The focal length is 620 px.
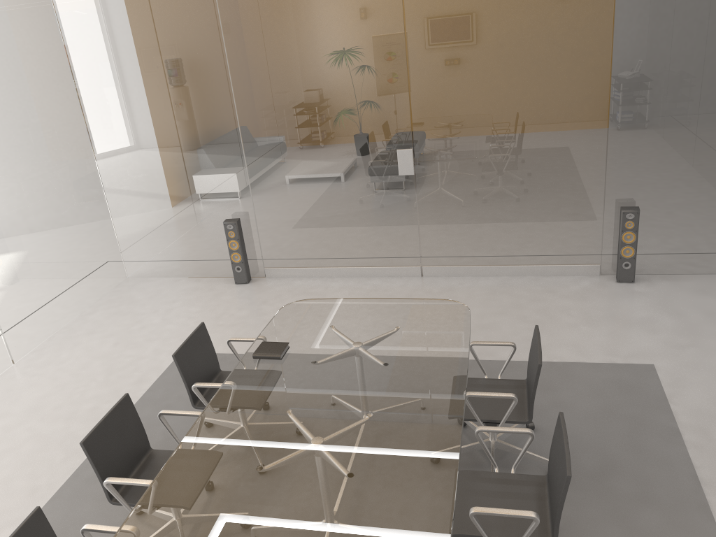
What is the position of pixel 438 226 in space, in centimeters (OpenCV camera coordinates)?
(79, -41, 610)

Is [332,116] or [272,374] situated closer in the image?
[272,374]

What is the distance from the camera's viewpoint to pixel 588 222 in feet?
18.9

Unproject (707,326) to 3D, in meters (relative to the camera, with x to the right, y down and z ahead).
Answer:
(2.77, 0.46, 4.90)

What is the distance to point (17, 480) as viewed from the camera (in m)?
4.05

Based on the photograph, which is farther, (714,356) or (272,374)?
(714,356)

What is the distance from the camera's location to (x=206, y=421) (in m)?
3.21

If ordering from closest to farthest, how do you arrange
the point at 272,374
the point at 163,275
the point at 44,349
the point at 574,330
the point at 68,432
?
the point at 272,374 → the point at 68,432 → the point at 574,330 → the point at 44,349 → the point at 163,275

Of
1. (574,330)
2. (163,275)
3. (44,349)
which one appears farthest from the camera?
(163,275)

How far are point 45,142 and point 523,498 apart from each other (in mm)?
5342

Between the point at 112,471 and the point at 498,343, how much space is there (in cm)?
226

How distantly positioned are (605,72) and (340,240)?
289 centimetres

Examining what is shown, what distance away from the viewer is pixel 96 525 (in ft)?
8.91

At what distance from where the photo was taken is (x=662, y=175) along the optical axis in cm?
547

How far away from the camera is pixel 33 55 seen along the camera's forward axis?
5796mm

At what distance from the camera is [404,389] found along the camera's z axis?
329 centimetres

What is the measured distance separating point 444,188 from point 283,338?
266 centimetres

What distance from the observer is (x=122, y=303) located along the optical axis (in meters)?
6.51

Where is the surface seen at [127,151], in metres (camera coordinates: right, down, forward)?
(-2.42, -1.23, 6.51)

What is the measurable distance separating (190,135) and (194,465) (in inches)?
164

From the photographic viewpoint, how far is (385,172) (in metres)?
5.99

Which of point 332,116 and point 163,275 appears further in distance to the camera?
point 163,275

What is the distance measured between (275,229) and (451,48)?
251 centimetres
